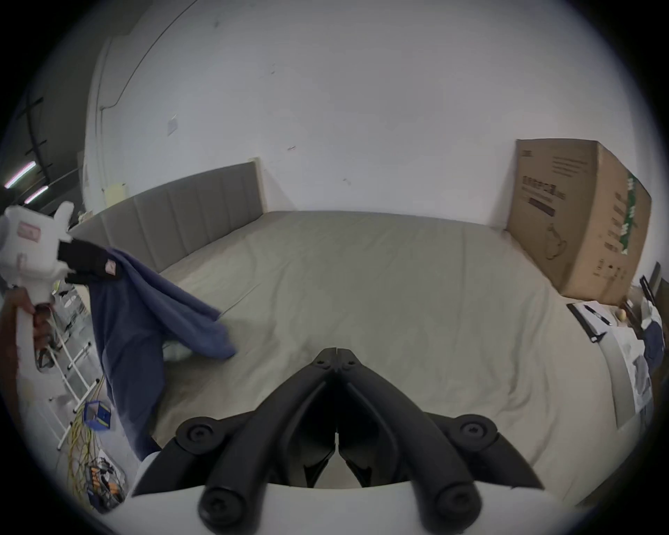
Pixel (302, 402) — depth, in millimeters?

64 mm

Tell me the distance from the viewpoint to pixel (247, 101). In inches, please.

36 in

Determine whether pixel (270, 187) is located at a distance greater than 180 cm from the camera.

no

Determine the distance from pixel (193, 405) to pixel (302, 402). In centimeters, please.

32 cm

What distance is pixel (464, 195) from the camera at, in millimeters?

836 mm

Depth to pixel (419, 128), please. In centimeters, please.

76 cm

